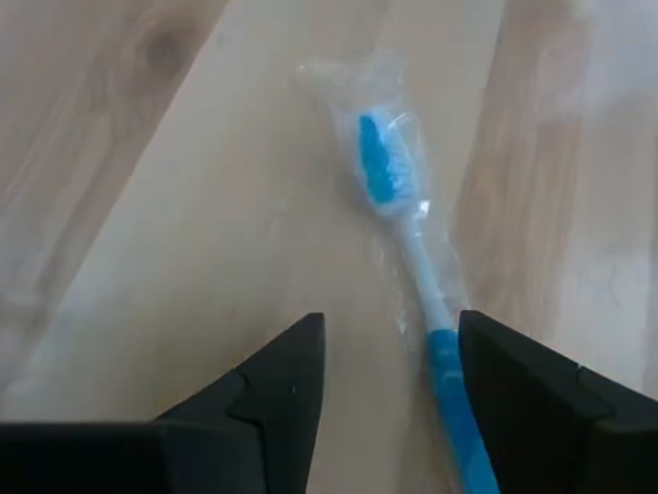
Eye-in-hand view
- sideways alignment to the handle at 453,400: 1.7 cm to the right
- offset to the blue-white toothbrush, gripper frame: 0.1 cm to the left, then 3.4 cm up, then 2.5 cm forward
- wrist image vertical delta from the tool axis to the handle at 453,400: 2.6 cm down
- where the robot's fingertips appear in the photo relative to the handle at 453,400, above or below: above
